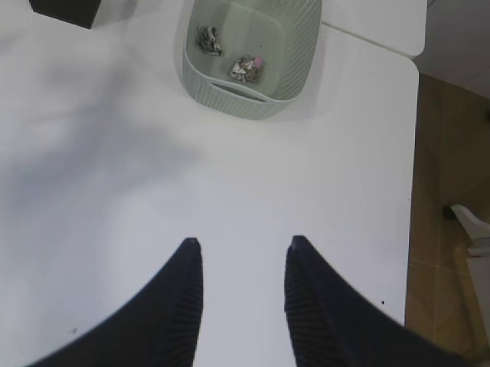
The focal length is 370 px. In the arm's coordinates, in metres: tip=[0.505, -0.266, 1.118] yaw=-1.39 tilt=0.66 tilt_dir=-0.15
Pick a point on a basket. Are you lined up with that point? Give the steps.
Basket: pixel (230, 99)
Spot straight below the gripper: (167, 245)
Offset right in the image ≈ 0.064 m
Offset up in the image ≈ 0.169 m
Image right, in the arm's axes = (cos(yaw), sin(yaw)) = (cos(-1.39), sin(-1.39)) = (0.180, -0.984)
Image up, in the arm's axes = (-sin(yaw), cos(yaw)) = (0.984, 0.180)
Move = offset right · image right + offset up · image up = 0.064 · (0.180, -0.984) + 0.169 · (0.984, 0.180) = (0.178, -0.033) m
Goal = tip + move = (0.505, -0.266) + (0.178, -0.033) = (0.683, -0.299) m
Length of the move = √(0.178² + (-0.033)²) = 0.181 m
Lined up (within 0.02 m)? 0.181 ≥ 0.02, so no
